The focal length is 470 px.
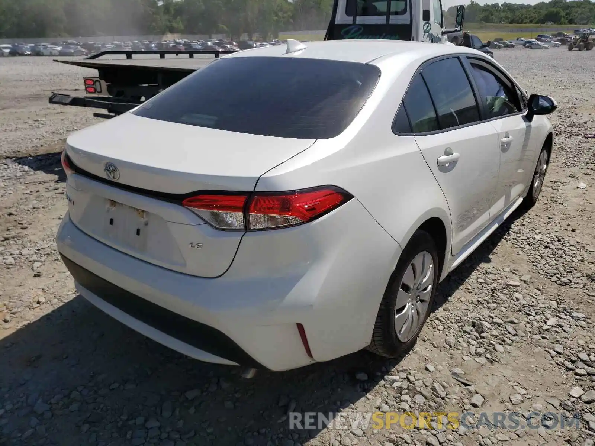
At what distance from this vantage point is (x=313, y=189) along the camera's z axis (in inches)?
72.9

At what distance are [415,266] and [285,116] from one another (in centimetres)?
103

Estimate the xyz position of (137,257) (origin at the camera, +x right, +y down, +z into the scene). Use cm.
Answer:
(-71, 15, 207)

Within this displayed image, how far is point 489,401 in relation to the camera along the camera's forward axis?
240 centimetres

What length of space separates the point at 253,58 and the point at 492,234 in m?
2.79

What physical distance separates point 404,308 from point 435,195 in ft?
2.04

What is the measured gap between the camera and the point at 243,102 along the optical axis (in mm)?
2498

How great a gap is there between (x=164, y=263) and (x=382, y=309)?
1037 mm

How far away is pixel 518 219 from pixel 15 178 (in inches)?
230

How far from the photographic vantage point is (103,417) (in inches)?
89.7

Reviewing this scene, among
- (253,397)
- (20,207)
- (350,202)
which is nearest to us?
(350,202)

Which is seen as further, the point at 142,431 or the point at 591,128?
the point at 591,128

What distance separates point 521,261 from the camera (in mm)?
3844

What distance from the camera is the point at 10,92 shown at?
1587 cm

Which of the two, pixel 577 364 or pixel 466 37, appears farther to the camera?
pixel 466 37

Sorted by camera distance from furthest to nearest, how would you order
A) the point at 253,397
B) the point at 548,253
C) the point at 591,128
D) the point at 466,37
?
1. the point at 466,37
2. the point at 591,128
3. the point at 548,253
4. the point at 253,397

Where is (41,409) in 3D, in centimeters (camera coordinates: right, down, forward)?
(-126, 92, 231)

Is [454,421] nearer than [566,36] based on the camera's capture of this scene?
Yes

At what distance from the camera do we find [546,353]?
275 centimetres

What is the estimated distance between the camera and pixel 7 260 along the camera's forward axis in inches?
147

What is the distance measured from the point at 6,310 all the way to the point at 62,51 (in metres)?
50.6

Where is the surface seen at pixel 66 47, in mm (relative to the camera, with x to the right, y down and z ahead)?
(-23940, -18191, 48719)

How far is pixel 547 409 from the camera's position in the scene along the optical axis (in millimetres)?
2350
